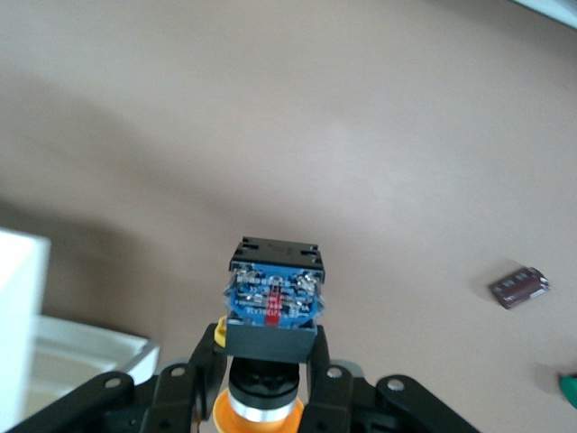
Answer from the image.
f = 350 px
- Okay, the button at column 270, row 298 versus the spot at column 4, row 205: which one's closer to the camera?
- The button at column 270, row 298.
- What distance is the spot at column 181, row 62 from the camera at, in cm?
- 42 centimeters.
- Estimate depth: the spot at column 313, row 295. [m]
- 0.13 meters.
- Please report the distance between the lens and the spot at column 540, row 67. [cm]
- 39 centimeters.
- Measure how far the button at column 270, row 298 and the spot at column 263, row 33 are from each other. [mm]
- 378 millimeters.
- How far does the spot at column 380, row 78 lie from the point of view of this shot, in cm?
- 41 centimeters.
